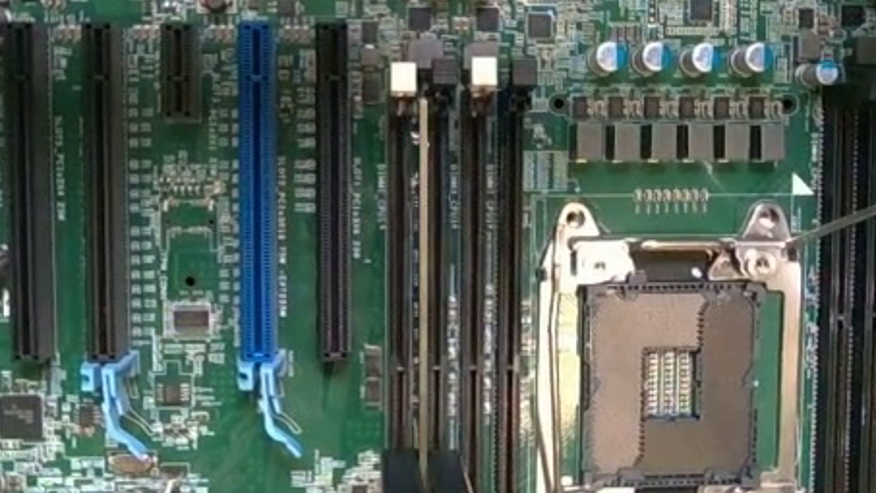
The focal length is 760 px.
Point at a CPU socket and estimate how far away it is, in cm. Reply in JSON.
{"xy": [675, 370], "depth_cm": 21.7}
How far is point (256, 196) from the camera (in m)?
0.204
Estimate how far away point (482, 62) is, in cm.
19.4
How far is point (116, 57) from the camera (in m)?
0.206
